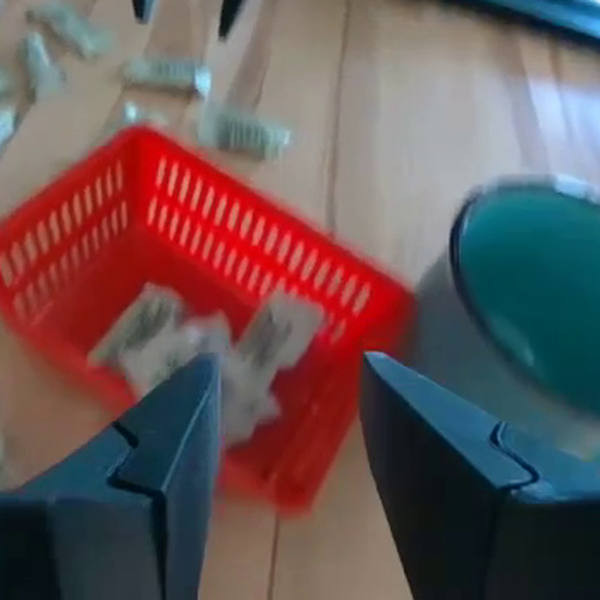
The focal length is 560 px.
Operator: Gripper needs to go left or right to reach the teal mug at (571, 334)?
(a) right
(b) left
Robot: (a)
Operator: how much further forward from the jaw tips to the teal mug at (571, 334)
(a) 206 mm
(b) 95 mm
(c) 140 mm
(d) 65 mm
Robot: (c)
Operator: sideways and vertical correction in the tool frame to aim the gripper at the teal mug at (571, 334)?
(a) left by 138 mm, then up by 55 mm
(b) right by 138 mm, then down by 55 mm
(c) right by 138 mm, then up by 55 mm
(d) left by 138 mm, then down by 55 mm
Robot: (b)
